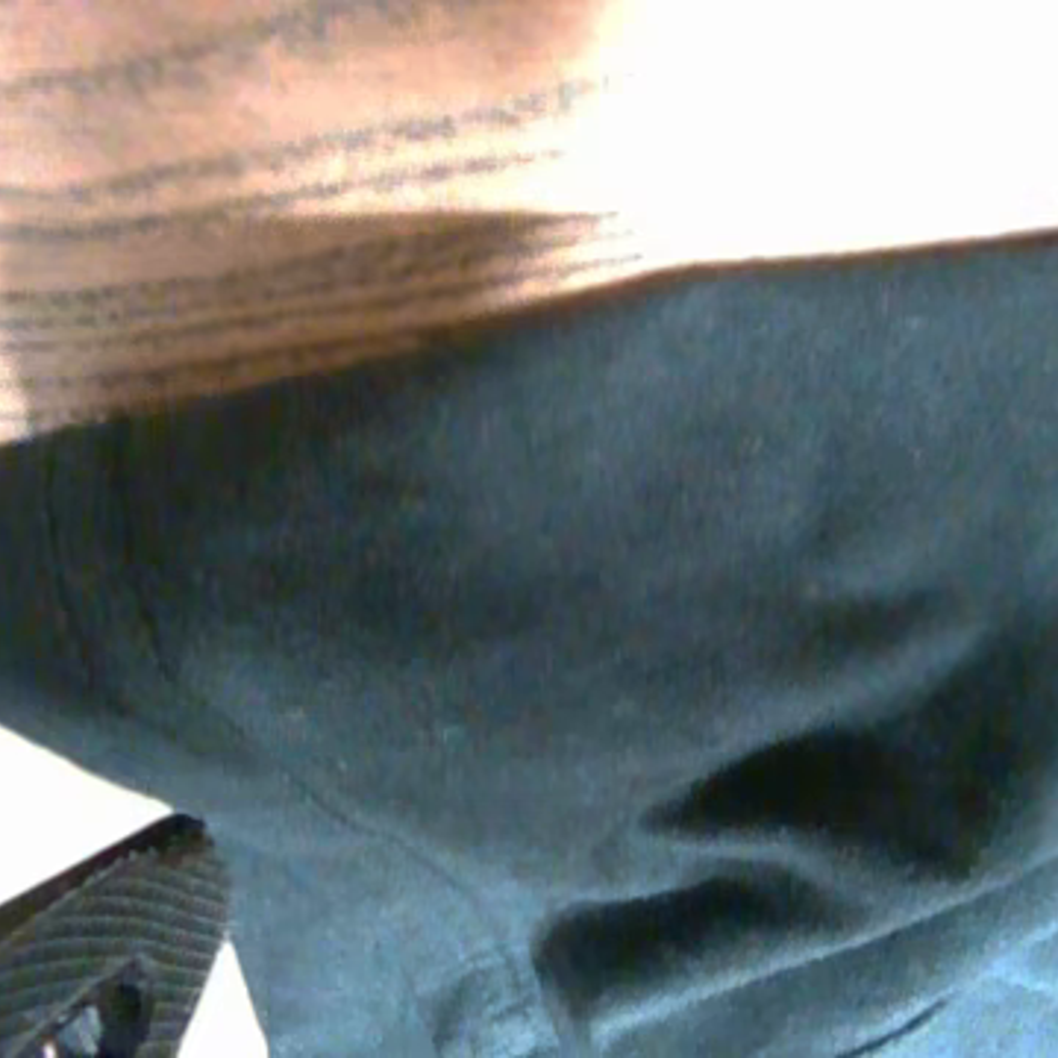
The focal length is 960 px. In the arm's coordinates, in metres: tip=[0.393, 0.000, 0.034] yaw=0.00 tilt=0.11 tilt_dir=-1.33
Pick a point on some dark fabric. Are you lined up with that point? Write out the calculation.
Dark fabric: at (656, 633)
Spot straight below the gripper: (636, 650)
Gap right in the image ≈ 0.003 m
Gap up in the image ≈ 0.002 m
Image right, in the arm's axes = (cos(yaw), sin(yaw)) = (cos(0.00), sin(0.00)) = (1.000, 0.000)
Image up, in the arm's axes = (-sin(yaw), cos(yaw)) = (0.000, 1.000)
Move = gap right × image right + gap up × image up = 0.003 × (1.000, 0.000) + 0.002 × (0.000, 1.000) = (0.003, 0.002) m
New position = tip + move = (0.393, 0.000) + (0.003, 0.002) = (0.396, 0.002) m
Length of the move = √(0.003² + 0.002²) = 0.004 m
Lined up (within 0.02 m)? 0.004 < 0.02, so yes
